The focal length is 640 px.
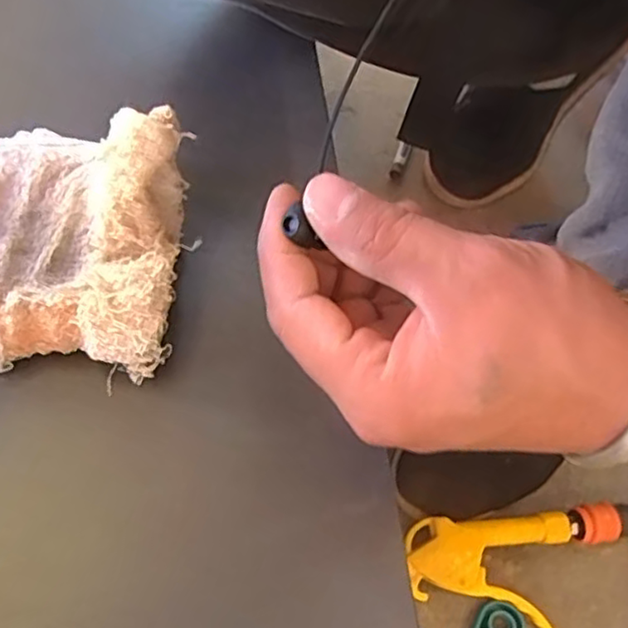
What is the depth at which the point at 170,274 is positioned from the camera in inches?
12.39

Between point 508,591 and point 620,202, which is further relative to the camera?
point 508,591

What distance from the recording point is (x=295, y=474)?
0.309 m

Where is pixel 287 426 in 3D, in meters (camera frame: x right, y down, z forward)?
(-0.014, 0.058, 0.317)

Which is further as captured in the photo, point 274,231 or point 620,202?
point 620,202

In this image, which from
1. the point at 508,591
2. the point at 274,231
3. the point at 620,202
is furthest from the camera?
the point at 508,591

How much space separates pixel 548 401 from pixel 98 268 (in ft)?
0.739

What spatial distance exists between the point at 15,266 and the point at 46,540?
0.145 metres

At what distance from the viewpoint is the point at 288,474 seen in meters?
0.309

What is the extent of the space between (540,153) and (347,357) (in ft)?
1.704

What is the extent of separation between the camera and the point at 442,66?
51.5 cm

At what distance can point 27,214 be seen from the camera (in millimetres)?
351

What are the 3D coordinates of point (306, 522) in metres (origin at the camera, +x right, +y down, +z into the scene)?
(-0.005, 0.101, 0.299)

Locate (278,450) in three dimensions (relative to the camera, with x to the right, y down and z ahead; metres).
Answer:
(-0.019, 0.069, 0.313)

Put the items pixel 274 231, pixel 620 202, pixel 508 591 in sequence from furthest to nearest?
pixel 508 591, pixel 620 202, pixel 274 231

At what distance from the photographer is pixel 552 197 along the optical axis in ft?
2.176

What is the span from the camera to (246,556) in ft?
0.953

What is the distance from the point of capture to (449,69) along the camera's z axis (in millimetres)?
518

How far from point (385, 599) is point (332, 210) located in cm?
17.5

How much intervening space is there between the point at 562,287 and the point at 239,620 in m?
0.198

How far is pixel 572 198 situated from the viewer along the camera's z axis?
66.6 centimetres

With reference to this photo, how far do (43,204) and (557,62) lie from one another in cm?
41.8
